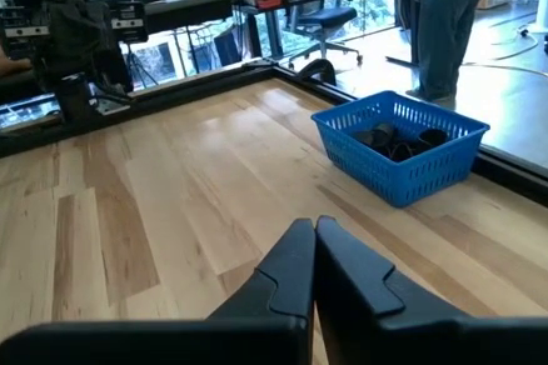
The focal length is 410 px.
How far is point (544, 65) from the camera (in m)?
2.992
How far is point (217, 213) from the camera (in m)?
0.421
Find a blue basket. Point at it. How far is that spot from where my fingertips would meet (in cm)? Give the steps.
Where the fingertips would meet: at (317, 235), depth ≈ 10.9 cm
Blue basket: at (404, 181), depth ≈ 35.4 cm
Ahead = object depth - fingertip depth = 35.4 - 10.9 = 24.5 cm
Right of the fingertips ≈ 10.0 cm
Down from the fingertips ≈ -0.5 cm
Total distance = sqrt(ahead^2 + right^2 + down^2) = sqrt(24.5^2 + 10.0^2 + (-0.5)^2) = 26.5 cm
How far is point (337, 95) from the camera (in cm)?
62.4
